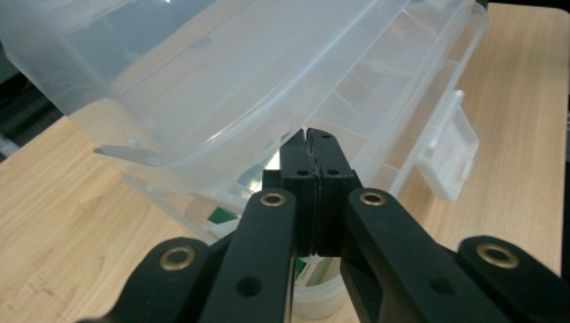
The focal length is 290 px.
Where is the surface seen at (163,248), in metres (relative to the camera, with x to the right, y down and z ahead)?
(-0.026, 0.019, 0.063)

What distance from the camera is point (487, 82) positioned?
1.195 feet

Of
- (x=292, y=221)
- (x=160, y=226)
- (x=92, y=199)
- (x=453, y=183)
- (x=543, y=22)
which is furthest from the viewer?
(x=543, y=22)

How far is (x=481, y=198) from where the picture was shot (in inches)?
10.64

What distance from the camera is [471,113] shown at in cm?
33.7

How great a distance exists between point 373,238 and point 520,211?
0.275 meters

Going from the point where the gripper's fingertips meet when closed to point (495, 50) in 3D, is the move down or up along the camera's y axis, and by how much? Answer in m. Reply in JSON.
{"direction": "up", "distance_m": 0.156}

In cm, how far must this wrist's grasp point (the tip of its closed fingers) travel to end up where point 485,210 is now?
23.3

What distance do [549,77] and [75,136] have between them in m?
0.621

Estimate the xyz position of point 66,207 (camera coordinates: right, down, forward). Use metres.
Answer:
(-0.246, 0.052, 0.326)

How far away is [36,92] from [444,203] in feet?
7.297

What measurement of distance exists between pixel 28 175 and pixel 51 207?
7.8 centimetres

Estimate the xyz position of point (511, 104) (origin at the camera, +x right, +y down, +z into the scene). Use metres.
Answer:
(0.263, -0.067, 0.337)

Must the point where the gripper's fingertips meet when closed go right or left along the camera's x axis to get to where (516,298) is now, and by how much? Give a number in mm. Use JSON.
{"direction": "right", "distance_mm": 29}

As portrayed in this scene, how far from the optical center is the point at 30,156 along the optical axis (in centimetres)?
38.8

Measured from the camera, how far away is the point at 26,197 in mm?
344

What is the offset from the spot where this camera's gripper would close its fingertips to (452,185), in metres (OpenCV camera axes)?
(0.122, 0.016, 0.117)

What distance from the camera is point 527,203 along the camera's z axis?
10.29 inches

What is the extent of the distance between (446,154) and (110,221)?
12.94 inches

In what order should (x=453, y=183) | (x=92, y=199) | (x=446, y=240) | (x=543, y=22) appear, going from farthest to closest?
(x=543, y=22) → (x=92, y=199) → (x=446, y=240) → (x=453, y=183)

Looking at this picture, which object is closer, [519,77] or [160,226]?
[160,226]

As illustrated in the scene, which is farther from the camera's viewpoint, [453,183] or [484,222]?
[484,222]

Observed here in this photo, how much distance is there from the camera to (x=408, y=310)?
1.93 inches

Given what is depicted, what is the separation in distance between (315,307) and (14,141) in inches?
73.22

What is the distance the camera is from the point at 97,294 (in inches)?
10.24

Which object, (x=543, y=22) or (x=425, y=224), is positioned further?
(x=543, y=22)

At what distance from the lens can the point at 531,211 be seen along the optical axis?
10.10 inches
